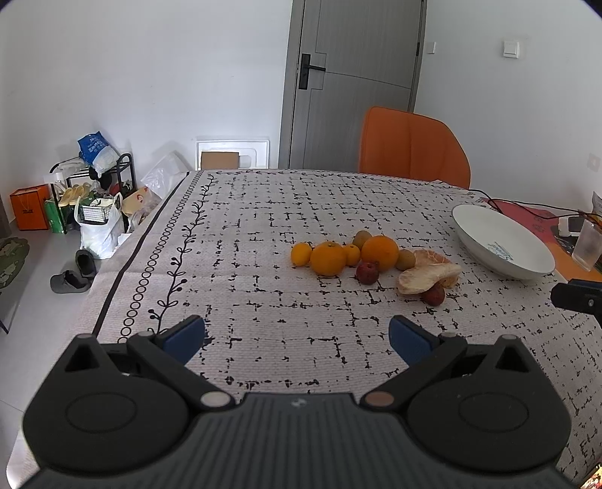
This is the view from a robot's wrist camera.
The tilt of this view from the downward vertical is 57 degrees.
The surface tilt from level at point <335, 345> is 0 degrees.
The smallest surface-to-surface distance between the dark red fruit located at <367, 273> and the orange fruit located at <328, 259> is 1.3 cm.
